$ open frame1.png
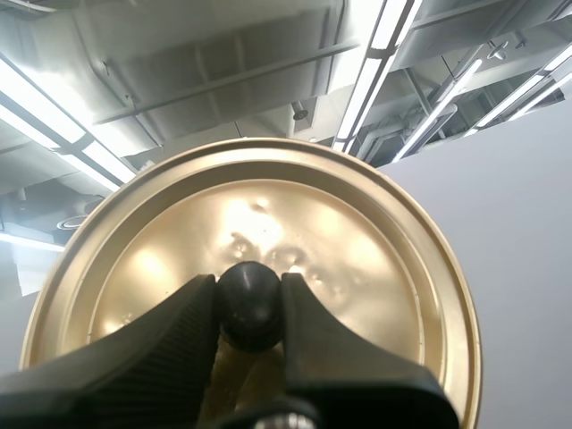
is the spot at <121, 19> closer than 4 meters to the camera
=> yep
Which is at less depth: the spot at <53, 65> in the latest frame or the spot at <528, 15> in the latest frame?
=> spot at <53, 65> in the latest frame
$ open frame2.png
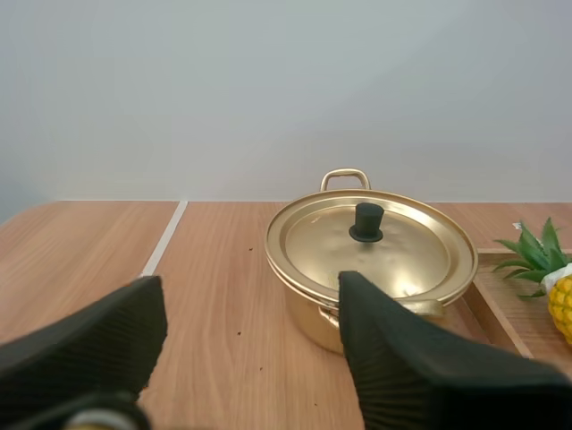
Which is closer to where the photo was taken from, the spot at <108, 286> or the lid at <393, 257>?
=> lid at <393, 257>
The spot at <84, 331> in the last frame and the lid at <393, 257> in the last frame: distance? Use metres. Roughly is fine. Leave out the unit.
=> 0.2
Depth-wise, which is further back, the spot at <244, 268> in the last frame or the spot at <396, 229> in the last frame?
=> spot at <244, 268> in the last frame
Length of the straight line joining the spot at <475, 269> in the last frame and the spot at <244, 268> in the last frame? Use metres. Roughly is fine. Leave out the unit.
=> 0.2
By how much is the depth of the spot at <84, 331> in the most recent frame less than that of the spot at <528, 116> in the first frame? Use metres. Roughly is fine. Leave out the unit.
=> 0.4
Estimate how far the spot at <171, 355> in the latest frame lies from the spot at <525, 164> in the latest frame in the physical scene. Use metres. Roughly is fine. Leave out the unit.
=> 0.5
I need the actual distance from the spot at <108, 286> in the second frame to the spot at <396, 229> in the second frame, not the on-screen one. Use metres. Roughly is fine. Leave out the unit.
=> 0.3
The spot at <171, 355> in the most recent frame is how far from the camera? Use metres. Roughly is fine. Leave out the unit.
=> 0.3
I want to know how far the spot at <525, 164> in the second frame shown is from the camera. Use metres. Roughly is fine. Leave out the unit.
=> 0.5
